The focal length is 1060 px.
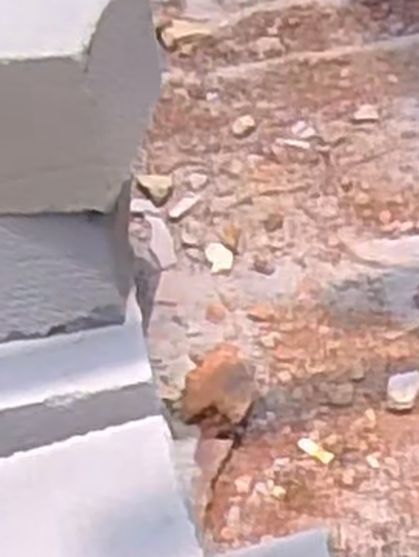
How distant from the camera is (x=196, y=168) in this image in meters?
0.903

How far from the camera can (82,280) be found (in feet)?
2.066

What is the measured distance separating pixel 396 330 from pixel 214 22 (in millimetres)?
421

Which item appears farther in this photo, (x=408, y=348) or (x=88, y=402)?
(x=408, y=348)

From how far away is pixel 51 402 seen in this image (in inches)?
24.29

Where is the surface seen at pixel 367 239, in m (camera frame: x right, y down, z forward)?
(0.125, -0.031, 0.843)

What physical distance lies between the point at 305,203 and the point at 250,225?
5.1 centimetres

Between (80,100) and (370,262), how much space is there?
1.151 ft

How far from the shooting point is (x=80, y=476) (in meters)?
0.485

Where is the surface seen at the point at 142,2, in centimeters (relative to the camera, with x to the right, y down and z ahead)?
(-4.0, -16.2, 62.8)

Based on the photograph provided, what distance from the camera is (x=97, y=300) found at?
641mm

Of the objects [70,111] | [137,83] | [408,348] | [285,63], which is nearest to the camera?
[70,111]

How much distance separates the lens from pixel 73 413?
0.622m

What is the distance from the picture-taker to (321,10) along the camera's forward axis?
106.9 centimetres

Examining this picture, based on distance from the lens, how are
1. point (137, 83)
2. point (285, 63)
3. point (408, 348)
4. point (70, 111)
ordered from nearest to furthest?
point (70, 111)
point (137, 83)
point (408, 348)
point (285, 63)

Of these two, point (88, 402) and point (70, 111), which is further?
point (88, 402)

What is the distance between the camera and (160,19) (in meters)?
1.071

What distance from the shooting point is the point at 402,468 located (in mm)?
703

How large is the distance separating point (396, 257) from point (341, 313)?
6.9 centimetres

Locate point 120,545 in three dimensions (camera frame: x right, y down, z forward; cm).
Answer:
(-3.9, 11.8, 45.9)

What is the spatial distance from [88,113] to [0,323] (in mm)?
162

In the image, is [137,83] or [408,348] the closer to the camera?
[137,83]

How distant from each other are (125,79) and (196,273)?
0.271 metres
